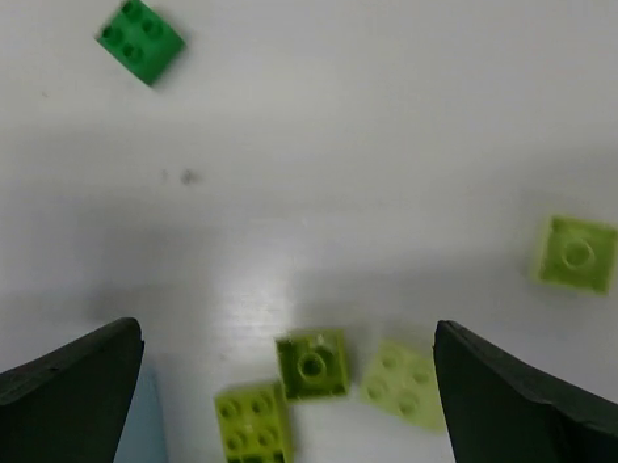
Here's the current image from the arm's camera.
Q1. If the green brick at (x=577, y=252) were reflected across the gripper in the camera view, which side of the gripper would it end up on, right or left?
A1. left

Q2. Facing the lens head-on, would the green brick at (x=577, y=252) be off to your right or left?
A2. left

Q3. In a top-to-bottom list of what's in the photo, would the green lego at (x=138, y=36) be placed ahead of the green brick at (x=577, y=252)?
A3. yes

Q4. To back off from the green lego at (x=138, y=36), should the gripper head left or right in the camera's view?
A4. right

